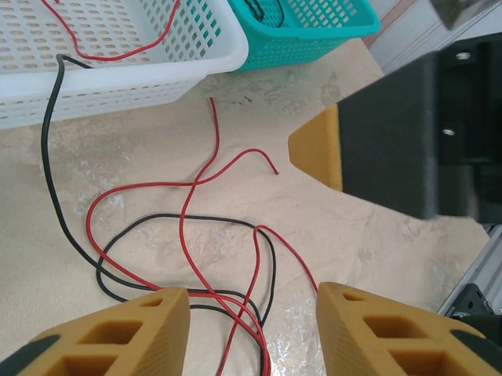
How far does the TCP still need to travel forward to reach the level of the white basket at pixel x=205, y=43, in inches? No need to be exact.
11 in
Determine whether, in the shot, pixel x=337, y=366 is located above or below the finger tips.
below
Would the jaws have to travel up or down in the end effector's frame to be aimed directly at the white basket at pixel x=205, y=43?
up
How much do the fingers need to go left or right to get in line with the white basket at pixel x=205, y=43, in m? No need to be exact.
left 0.05 m
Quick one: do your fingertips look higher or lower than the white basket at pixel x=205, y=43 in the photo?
lower
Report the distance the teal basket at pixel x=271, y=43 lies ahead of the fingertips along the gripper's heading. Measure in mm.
307 mm
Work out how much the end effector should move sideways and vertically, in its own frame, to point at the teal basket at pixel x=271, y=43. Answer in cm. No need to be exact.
right 2 cm / up 7 cm
